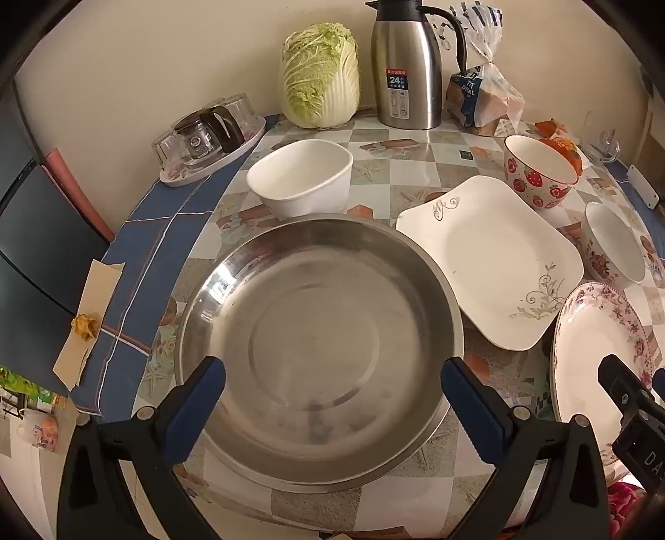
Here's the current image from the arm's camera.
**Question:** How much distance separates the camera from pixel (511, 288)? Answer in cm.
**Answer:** 19.0 centimetres

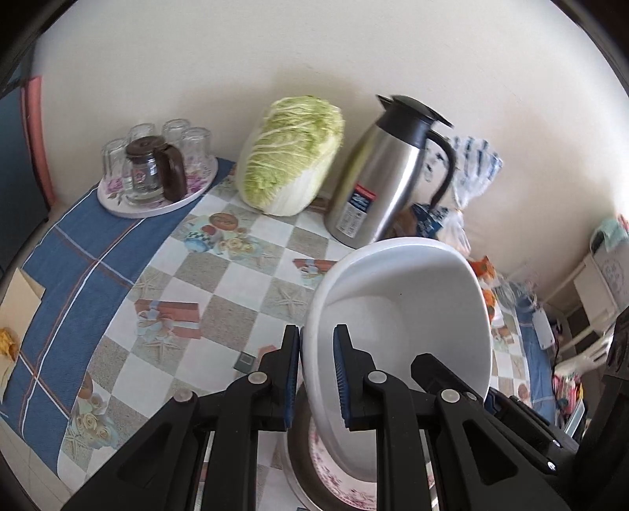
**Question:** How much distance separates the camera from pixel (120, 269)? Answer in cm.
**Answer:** 26.7 centimetres

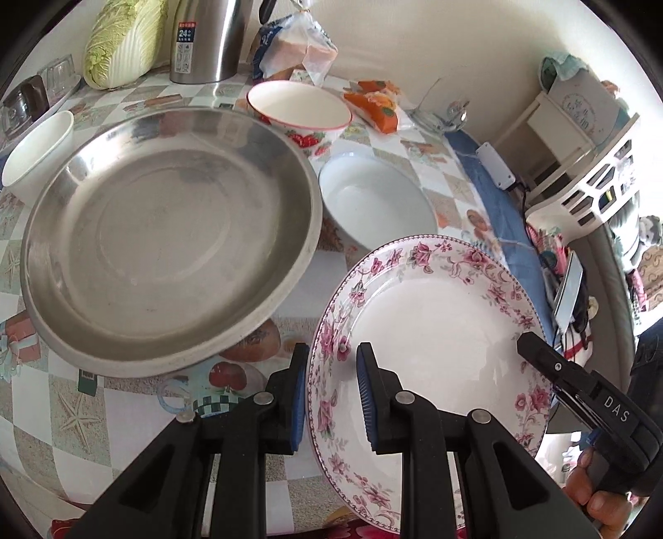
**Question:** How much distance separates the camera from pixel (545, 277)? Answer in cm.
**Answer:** 39.3 centimetres

